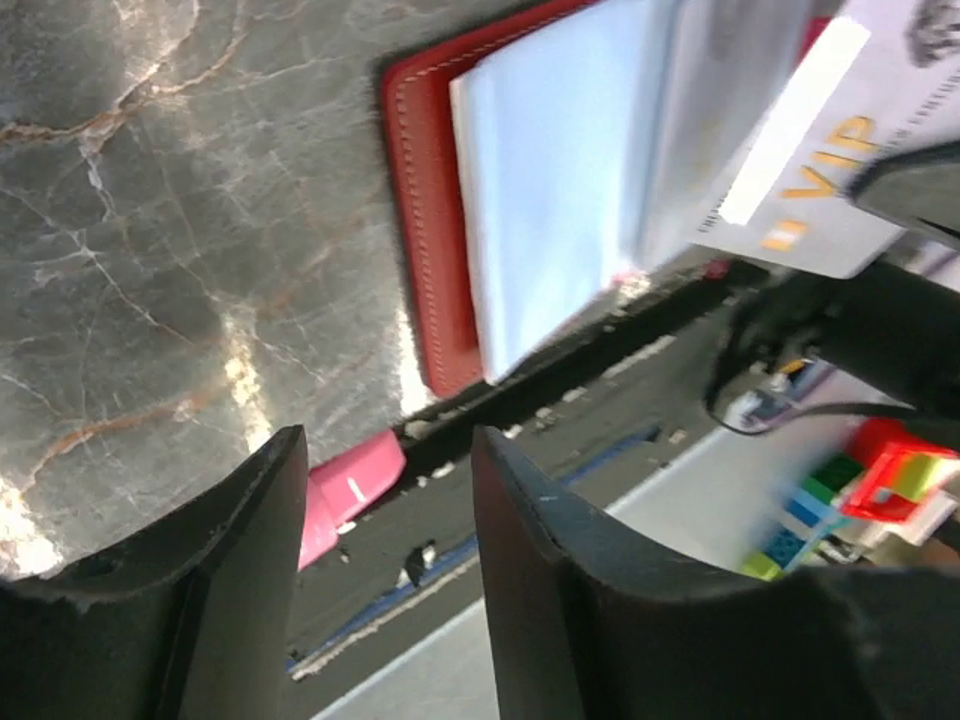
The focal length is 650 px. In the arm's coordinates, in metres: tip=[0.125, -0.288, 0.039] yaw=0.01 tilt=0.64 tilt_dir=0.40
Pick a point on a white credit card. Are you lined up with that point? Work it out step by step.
White credit card: pixel (905, 83)
Spot straight below the gripper: (315, 367)
Gap right in the image ~ 0.120 m
Gap up in the image ~ 0.068 m
Image right, in the arm's axes = (cos(yaw), sin(yaw)) = (cos(0.01), sin(0.01)) = (1.000, 0.010)
Image up, in the arm's axes = (-sin(yaw), cos(yaw)) = (-0.010, 1.000)
Move = gap right * image right + gap up * image up = 0.120 * (1.000, 0.010) + 0.068 * (-0.010, 1.000) = (0.119, 0.069) m
New position = tip + move = (0.125, -0.288) + (0.119, 0.069) = (0.244, -0.219) m
Length of the move = sqrt(0.119**2 + 0.069**2) = 0.138 m
Lined up (within 0.02 m)? 0.138 >= 0.02, so no
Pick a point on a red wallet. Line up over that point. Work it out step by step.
Red wallet: pixel (416, 81)
Spot straight below the gripper: (315, 367)
Gap right in the image ~ 0.026 m
Gap up in the image ~ 0.070 m
Image right, in the arm's axes = (cos(yaw), sin(yaw)) = (cos(0.01), sin(0.01)) = (1.000, 0.010)
Image up, in the arm's axes = (-sin(yaw), cos(yaw)) = (-0.010, 1.000)
Move = gap right * image right + gap up * image up = 0.026 * (1.000, 0.010) + 0.070 * (-0.010, 1.000) = (0.025, 0.070) m
New position = tip + move = (0.125, -0.288) + (0.025, 0.070) = (0.150, -0.218) m
Length of the move = sqrt(0.025**2 + 0.070**2) = 0.074 m
Lined up before the move (within 0.02 m)? 0.074 >= 0.02, so no
